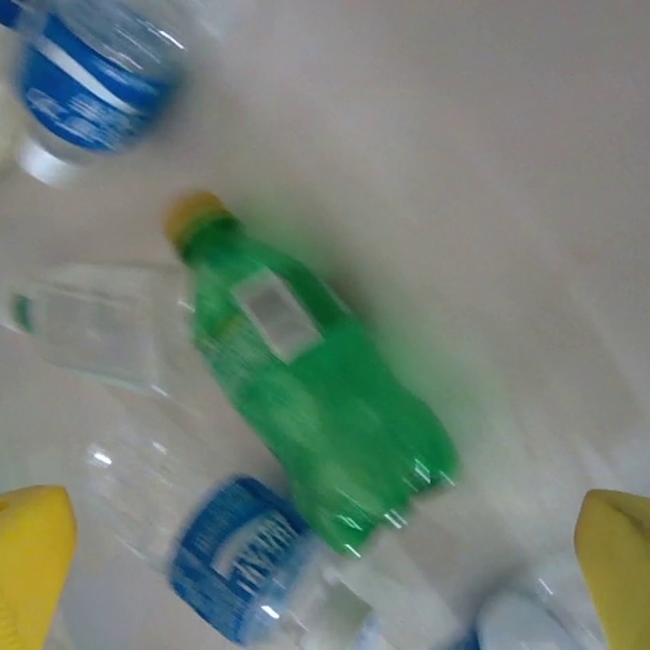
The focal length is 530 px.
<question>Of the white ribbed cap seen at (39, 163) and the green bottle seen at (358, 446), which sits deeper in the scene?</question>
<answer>The white ribbed cap lies farther out.</answer>
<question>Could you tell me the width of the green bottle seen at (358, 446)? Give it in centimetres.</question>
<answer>Close to 5.7 cm.</answer>
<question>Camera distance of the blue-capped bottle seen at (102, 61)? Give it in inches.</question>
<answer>Roughly 8.6 in.</answer>
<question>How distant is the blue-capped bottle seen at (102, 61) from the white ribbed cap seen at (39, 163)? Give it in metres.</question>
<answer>Around 0.078 m.</answer>
